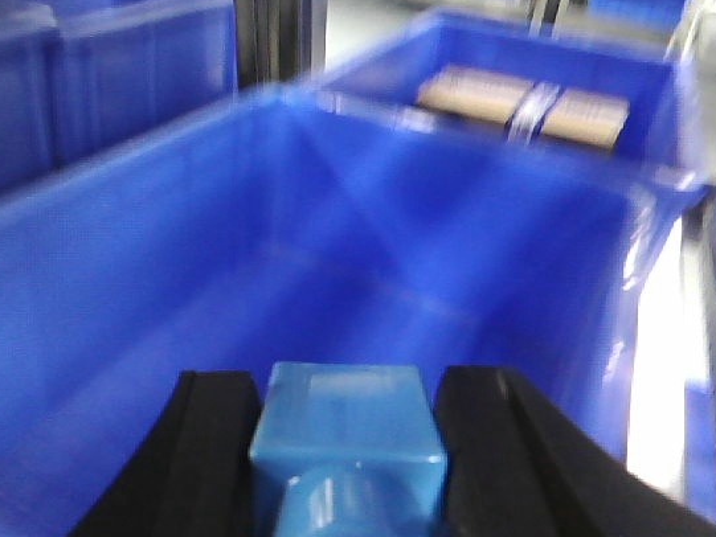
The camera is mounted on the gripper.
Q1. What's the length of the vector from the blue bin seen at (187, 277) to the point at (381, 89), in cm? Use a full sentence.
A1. Between the blue bin seen at (187, 277) and the point at (381, 89), the distance is 36.9 centimetres.

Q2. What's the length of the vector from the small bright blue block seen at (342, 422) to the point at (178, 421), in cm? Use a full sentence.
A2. Between the small bright blue block seen at (342, 422) and the point at (178, 421), the distance is 2.5 centimetres.

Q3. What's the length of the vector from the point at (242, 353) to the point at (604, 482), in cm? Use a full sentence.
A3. Between the point at (242, 353) and the point at (604, 482), the distance is 44.9 centimetres.

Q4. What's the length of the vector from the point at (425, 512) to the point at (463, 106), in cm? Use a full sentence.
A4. Between the point at (425, 512) and the point at (463, 106), the distance is 81.7 centimetres.

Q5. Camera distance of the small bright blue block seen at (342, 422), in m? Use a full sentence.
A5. In camera coordinates, the small bright blue block seen at (342, 422) has a depth of 0.105 metres.

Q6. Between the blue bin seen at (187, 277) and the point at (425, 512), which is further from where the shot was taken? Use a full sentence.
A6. From the camera's viewpoint, the farther of the point at (425, 512) and the blue bin seen at (187, 277) is the blue bin seen at (187, 277).

